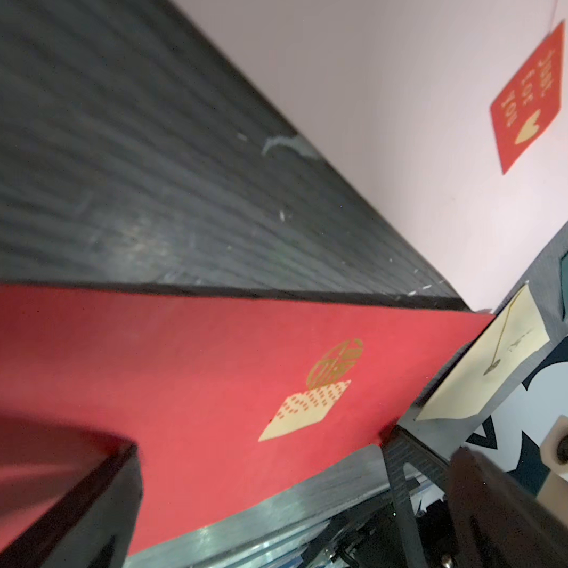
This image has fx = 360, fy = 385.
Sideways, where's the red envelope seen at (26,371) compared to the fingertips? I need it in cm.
4.7 cm left

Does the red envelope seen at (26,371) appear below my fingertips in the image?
no

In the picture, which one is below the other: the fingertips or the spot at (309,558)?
the spot at (309,558)

